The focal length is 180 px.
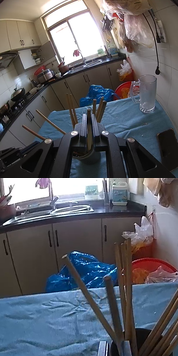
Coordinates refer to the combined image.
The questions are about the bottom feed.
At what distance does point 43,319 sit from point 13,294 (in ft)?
4.112

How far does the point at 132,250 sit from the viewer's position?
115.6 cm

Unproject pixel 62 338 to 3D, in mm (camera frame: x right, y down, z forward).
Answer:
(-59, 147, 354)

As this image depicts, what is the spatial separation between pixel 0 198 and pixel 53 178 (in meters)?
0.579

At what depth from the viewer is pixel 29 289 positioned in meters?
1.503

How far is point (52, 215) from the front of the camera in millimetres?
1341

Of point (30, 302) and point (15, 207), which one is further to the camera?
point (15, 207)

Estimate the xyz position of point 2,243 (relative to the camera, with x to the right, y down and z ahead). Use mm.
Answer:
(-693, -208, 1308)

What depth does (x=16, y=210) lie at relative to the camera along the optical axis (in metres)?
1.718

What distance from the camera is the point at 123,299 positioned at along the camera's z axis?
22.4cm

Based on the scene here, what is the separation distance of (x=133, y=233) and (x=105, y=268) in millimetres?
532

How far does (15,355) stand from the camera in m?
0.315

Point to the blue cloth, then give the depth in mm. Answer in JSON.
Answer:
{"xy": [29, 333], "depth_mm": 370}

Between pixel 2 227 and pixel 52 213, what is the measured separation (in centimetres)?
41.4

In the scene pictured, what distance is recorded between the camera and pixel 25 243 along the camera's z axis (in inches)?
52.50

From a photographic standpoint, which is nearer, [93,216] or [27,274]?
[93,216]

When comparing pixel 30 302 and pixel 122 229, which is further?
pixel 122 229

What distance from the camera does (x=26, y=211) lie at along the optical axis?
5.638 ft
